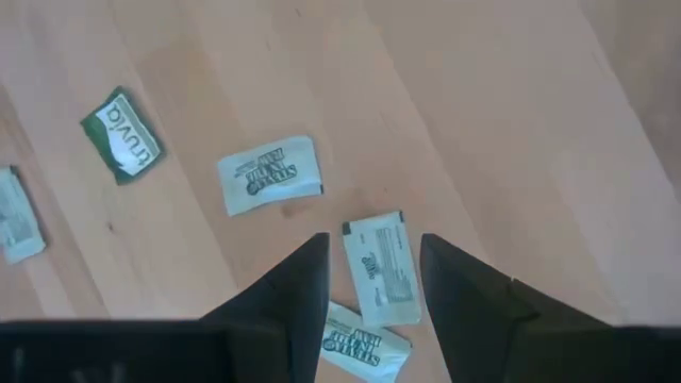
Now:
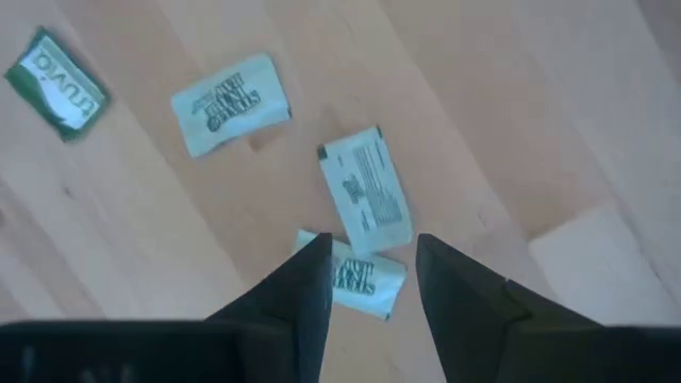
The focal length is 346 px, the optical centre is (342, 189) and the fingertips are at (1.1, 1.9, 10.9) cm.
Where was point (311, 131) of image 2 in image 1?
[338, 208]
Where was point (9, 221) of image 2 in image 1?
[55, 244]
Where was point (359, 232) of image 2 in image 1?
[371, 305]
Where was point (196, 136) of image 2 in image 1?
[235, 197]
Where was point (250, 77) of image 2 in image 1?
[291, 153]
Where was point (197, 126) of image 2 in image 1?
[237, 188]
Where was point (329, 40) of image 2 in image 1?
[366, 132]
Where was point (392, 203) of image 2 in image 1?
[405, 283]
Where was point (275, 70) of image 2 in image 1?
[314, 150]
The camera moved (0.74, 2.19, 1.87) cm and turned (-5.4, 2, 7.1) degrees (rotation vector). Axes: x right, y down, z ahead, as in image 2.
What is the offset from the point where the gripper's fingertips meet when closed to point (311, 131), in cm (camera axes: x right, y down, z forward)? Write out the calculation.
Same point in image 1: (338, 208)
Lens distortion: small
With the camera's turn undone = (338, 208) rotated by (5.4, -2, -7.1) degrees = (326, 177)
Parallax in y = 177 - 131 = 46 px
Pixels from centre = 177 - 189 = -12 px
Depth = (focal length * move down - pixels from centre * move ahead) / parallax = (346 * 2.19 - (-12) * 1.87) / 46 = (757.74 - (-22.44)) / 46 = 780.18 / 46 = 17.0 cm
Right of the camera = (x - centre x) * depth / focal length = (311 - 342) * 17.0 / 346 = -1.5 cm
Down from the camera = (y - centre y) * depth / focal length = (131 - 189) * 17.0 / 346 = -2.8 cm
Offset = (right, down, depth) - fingertips = (-1.5, -2.8, 17.0) - (1.1, 1.9, 10.9) = (-2.6, -4.7, 6.1) cm
Between the fingers? no
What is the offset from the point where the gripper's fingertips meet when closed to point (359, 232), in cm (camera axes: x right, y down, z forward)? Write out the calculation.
Same point in image 1: (371, 305)
Lens distortion: small
With the camera's turn undone = (371, 305) rotated by (5.4, -2, -7.1) degrees = (370, 266)
Parallax in y = 266 - 232 = 34 px
Pixels from centre = 266 - 189 = 77 px
Depth = (focal length * move down - pixels from centre * move ahead) / parallax = (346 * 2.19 - 77 * 1.87) / 34 = (757.74 - 143.99) / 34 = 613.75 / 34 = 18.1 cm
Right of the camera = (x - centre x) * depth / focal length = (359 - 342) * 18.1 / 346 = 0.9 cm
Down from the camera = (y - centre y) * depth / focal length = (232 - 189) * 18.1 / 346 = 2.2 cm
Offset = (right, down, depth) - fingertips = (0.9, 2.2, 18.1) - (1.1, 1.9, 10.9) = (-0.2, 0.3, 7.2) cm
Between the fingers? no
